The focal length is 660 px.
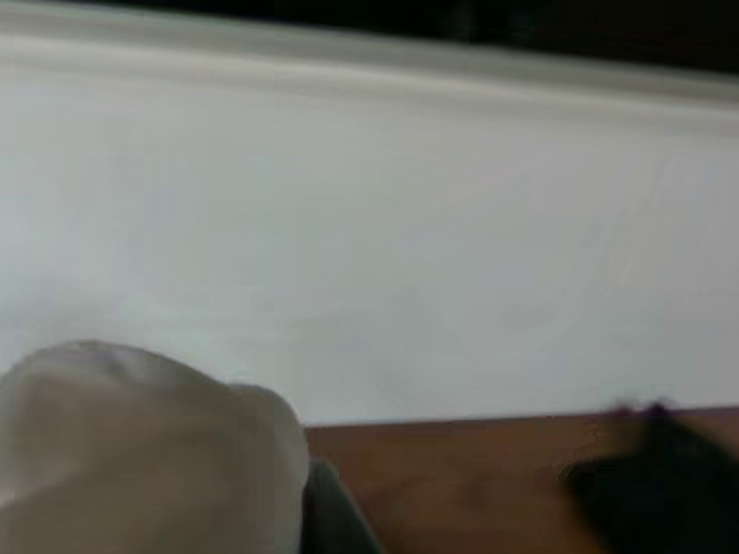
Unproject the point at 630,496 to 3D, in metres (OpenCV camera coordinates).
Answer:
(0.245, 0.208, 0.668)

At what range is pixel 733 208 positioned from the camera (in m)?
0.638

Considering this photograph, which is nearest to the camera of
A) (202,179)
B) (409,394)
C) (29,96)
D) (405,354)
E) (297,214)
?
(29,96)

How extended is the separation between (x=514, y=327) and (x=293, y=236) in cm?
26.0

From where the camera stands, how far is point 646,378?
0.785 metres

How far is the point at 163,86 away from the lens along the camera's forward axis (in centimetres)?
40.7

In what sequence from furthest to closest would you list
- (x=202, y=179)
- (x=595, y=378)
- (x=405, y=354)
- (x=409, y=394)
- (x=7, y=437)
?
(x=595, y=378)
(x=409, y=394)
(x=405, y=354)
(x=202, y=179)
(x=7, y=437)

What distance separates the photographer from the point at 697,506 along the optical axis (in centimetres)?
67.5

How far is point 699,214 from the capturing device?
2.071 ft

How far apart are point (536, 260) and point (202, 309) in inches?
11.71

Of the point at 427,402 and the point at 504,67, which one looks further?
the point at 427,402

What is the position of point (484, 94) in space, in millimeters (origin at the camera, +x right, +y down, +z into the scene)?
(81, -132, 488)

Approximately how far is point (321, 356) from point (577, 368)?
293mm

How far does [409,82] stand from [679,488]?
1.605 feet

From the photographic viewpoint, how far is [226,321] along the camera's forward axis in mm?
548

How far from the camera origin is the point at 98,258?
471 mm

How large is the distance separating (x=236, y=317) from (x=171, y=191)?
13.7cm

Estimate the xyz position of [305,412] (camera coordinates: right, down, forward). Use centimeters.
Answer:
(-6.5, 13.5, 65.6)

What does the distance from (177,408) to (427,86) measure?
0.418 meters

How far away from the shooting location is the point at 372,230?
53.2cm

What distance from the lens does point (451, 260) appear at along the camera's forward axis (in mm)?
579

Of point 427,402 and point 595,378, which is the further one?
point 595,378

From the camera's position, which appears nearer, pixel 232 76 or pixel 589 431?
pixel 232 76
